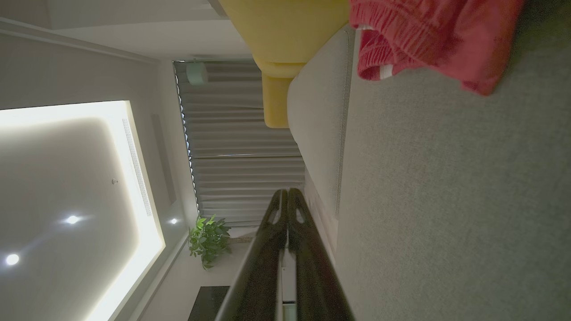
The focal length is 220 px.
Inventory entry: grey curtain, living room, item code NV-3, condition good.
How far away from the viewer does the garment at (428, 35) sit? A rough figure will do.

~0.1 meters

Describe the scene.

The view is turned sideways and shows a room with a lit ceiling, grey curtains and a leafy plant in the background. A red piece of clothing with a gathered edge lies on a grey fabric surface, near a smooth yellow object. Dark gripper fingers reach in from the bottom edge.

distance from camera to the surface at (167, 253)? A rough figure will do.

~3.5 meters

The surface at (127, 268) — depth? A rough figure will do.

~2.7 meters

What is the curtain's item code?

The curtain's item code is NV-3.

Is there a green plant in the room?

Yes, there is a leafy green plant in the background.

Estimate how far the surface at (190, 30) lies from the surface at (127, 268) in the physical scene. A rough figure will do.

~2.8 meters

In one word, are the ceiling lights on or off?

On

